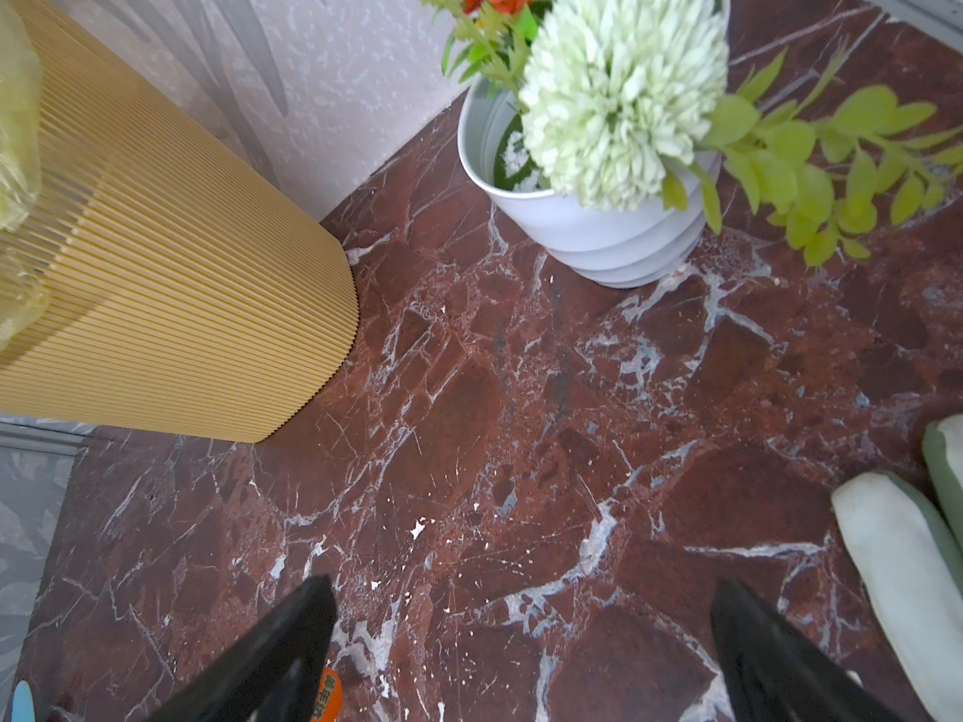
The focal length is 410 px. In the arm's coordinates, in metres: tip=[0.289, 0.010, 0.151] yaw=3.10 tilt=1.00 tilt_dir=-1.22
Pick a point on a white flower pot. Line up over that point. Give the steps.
White flower pot: at (622, 249)
Where the gripper would land: (656, 577)
Error right in the picture ≈ 0.018 m, ignoring height (the point only appears left of the landing spot because of the viewpoint)
Error up in the picture ≈ 0.143 m
Picture right, in the arm's axes = (cos(yaw), sin(yaw)) = (cos(3.10), sin(3.10)) = (-0.999, 0.042)
Picture up, in the arm's axes = (-sin(yaw), cos(yaw)) = (-0.042, -0.999)
Move = error right × picture right + error up × picture up = 0.018 × (-0.999, 0.042) + 0.143 × (-0.042, -0.999) = (-0.024, -0.142) m
Target = tip + move = (0.289, 0.010) + (-0.024, -0.142) = (0.265, -0.132) m
Length of the move = √((-0.024)² + (-0.142)²) = 0.144 m
Lined up before the move (within 0.02 m)? 0.144 ≥ 0.02, so no
